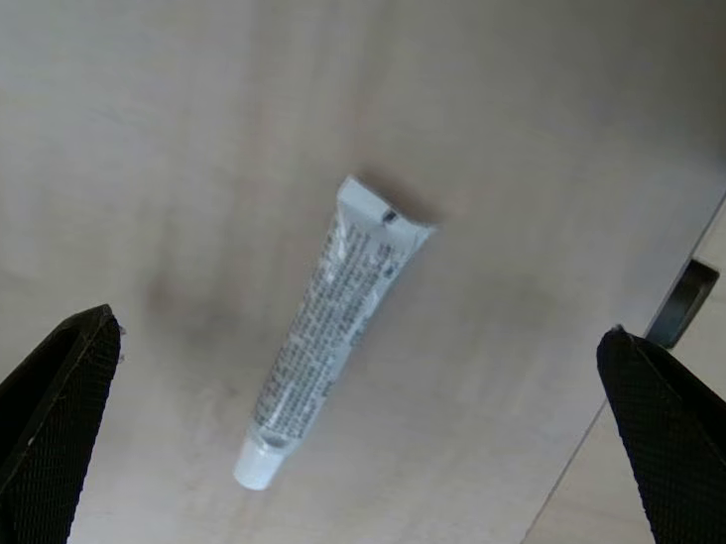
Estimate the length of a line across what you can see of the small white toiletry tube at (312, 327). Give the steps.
Actual span ~ 5.9 cm
Opposite edges: (247, 432), (399, 188)
Apparent span = sqrt((399 - 247)**2 + (432 - 188)**2) = 287 px
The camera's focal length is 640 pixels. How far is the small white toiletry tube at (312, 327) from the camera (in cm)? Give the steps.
Distance = focal length * actual span / apparent span = 640 * 5.9 / 287 = 13.2 cm
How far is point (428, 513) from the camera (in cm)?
15.5
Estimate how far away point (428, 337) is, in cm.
13.4
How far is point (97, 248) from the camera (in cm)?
12.6
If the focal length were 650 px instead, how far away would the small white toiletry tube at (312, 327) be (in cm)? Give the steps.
Distance = focal length * actual span / apparent span = 650 * 5.9 / 287 = 13.4 cm
